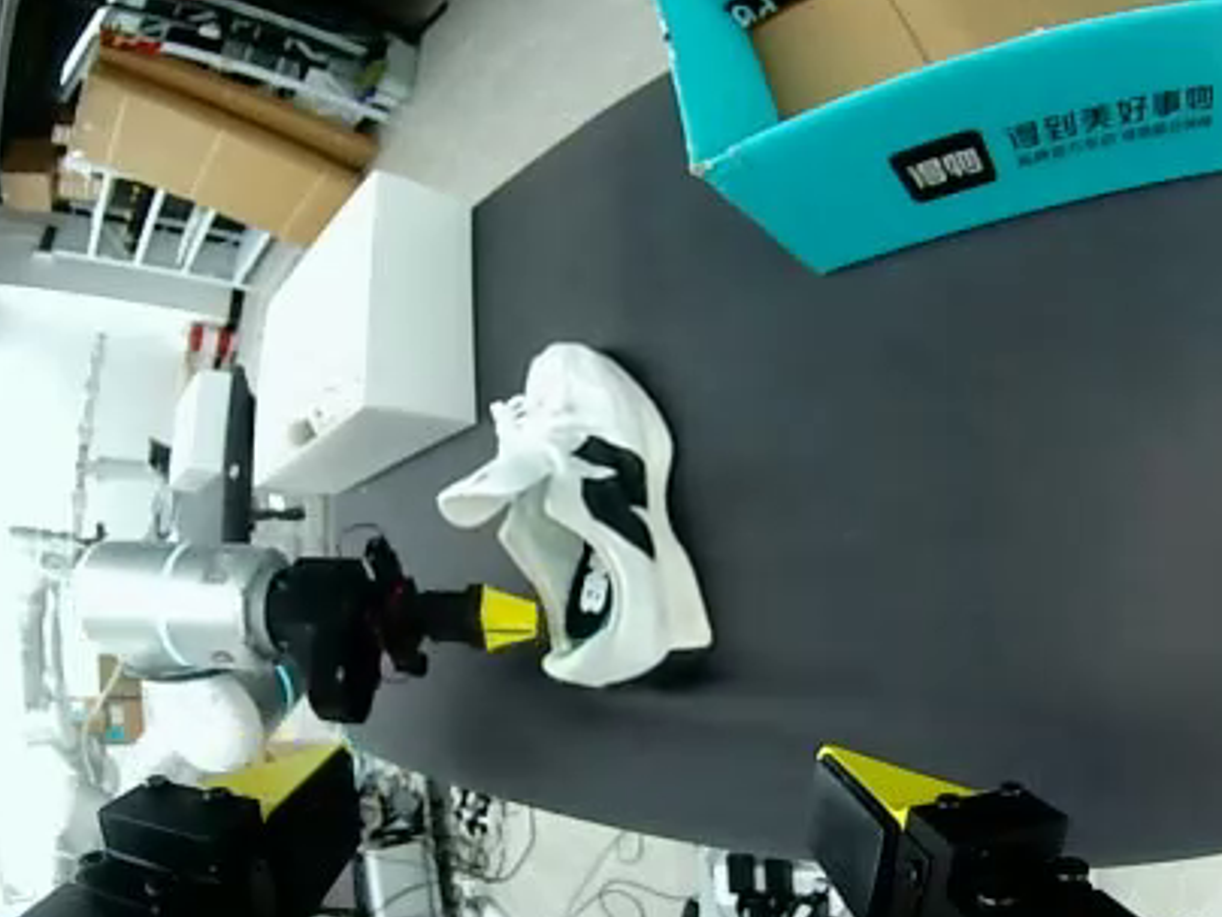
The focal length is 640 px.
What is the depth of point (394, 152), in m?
2.82
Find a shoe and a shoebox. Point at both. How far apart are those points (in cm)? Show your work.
Shoe: pixel (573, 482), depth ~ 43.8 cm
Shoebox: pixel (908, 52), depth ~ 34.0 cm
Offset in the image plane ~ 41.8 cm
Depth offset = 43.8 - 34.0 = 9.8 cm
Total distance = sqrt(offset in the image plane**2 + depth offset**2) = sqrt(41.8**2 + 9.8**2) = 42.9 cm
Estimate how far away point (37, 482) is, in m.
3.36
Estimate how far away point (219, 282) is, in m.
4.48
